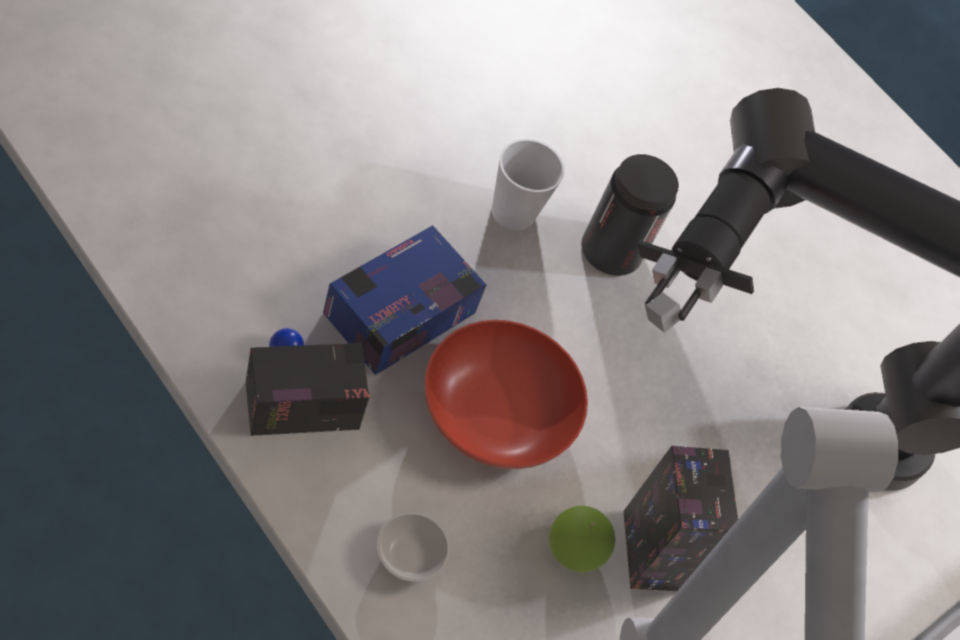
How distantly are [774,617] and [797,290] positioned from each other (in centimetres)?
45.6

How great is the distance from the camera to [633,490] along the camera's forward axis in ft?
5.139

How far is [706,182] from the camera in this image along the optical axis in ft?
6.039

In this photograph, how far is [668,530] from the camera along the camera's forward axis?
4.585 feet

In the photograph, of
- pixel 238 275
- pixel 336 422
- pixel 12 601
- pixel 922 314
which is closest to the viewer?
pixel 336 422

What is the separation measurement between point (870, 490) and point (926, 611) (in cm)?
64.6

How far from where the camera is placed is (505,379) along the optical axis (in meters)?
1.603

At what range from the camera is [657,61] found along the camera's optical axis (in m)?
1.942

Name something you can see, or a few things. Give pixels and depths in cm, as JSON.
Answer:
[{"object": "bowl", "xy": [505, 394], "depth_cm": 159.2}, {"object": "cube", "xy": [663, 312], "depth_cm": 140.0}]

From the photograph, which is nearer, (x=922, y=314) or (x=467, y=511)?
(x=467, y=511)

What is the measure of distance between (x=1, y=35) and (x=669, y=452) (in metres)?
0.982

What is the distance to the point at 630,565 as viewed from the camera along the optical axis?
1506 millimetres

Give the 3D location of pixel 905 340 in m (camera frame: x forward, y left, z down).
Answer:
(1.770, -0.550, 0.026)

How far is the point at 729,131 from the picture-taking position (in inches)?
74.80

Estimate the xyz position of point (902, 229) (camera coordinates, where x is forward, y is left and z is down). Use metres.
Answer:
(1.418, -0.437, -0.094)

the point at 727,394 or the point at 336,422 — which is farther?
the point at 727,394

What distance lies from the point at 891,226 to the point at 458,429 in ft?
1.702

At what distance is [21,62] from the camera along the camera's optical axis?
5.576ft
